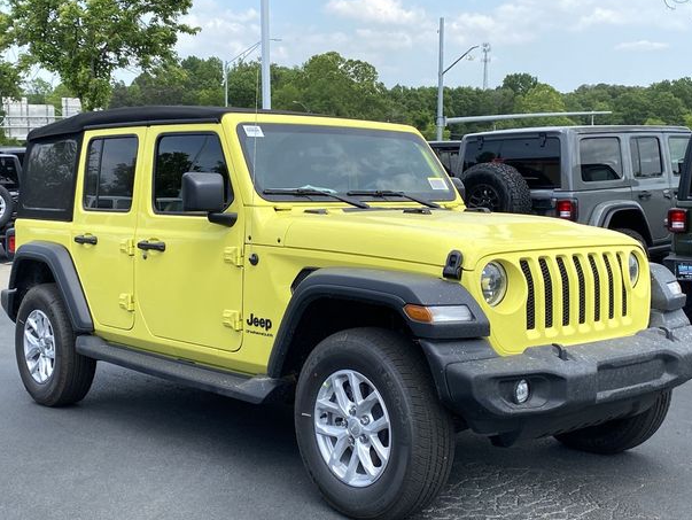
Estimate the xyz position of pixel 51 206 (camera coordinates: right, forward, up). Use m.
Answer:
(-2.15, 6.13, 0.39)

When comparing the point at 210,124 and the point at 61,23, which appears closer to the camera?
the point at 210,124

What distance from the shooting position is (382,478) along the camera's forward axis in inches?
144

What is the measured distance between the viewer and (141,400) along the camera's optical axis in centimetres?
615

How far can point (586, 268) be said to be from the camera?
155 inches

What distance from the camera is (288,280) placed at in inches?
167

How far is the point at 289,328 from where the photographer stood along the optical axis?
406 centimetres

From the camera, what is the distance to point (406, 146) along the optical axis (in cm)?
551

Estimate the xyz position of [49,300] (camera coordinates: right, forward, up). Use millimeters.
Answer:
(-2050, 5827, -278)

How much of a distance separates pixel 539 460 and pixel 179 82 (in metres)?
18.8

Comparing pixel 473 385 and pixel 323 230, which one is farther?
pixel 323 230

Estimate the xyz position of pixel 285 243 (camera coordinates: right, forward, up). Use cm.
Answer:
(-31, 425, 8)

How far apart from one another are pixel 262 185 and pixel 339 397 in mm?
1333

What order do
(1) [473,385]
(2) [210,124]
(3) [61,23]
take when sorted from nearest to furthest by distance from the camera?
1. (1) [473,385]
2. (2) [210,124]
3. (3) [61,23]

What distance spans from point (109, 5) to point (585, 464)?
741 inches

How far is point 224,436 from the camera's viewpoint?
516 cm

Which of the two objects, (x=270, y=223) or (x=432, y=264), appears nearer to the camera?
(x=432, y=264)

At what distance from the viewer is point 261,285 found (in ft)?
14.3

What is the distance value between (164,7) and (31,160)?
1570cm

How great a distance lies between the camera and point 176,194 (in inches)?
198

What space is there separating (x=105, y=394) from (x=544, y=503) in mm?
3572

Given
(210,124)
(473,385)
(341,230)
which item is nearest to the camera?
(473,385)

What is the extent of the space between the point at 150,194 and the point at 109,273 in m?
0.63
